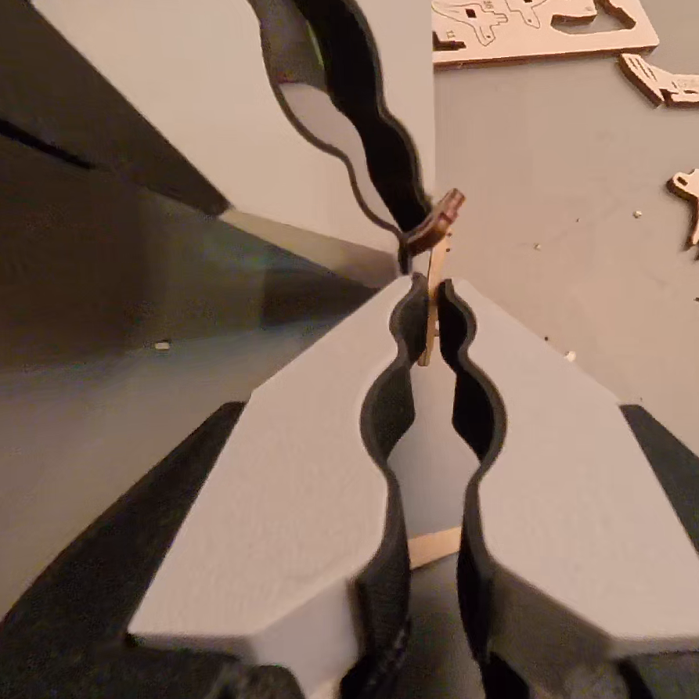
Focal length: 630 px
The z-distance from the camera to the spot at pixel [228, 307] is 166 millimeters.
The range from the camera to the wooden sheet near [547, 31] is 211 millimeters.
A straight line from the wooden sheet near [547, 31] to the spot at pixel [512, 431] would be 180 millimeters long.
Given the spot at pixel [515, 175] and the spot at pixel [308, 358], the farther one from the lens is the spot at pixel [515, 175].
